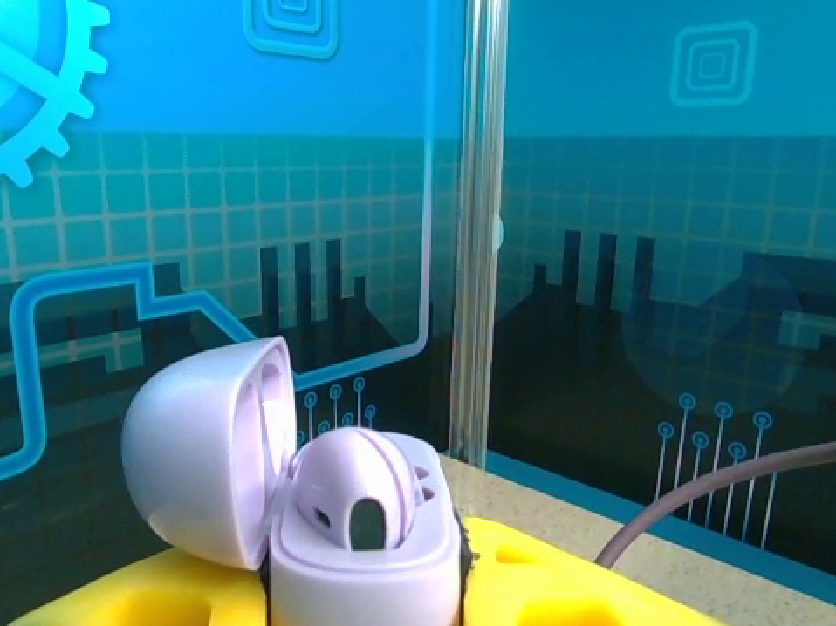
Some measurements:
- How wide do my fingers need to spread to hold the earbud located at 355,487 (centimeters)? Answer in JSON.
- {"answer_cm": 1.3}
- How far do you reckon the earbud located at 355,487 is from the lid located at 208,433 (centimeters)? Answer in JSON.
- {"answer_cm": 1.6}
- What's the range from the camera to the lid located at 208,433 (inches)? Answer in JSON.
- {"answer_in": 2.6}
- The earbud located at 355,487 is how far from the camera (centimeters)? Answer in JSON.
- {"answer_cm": 6.8}
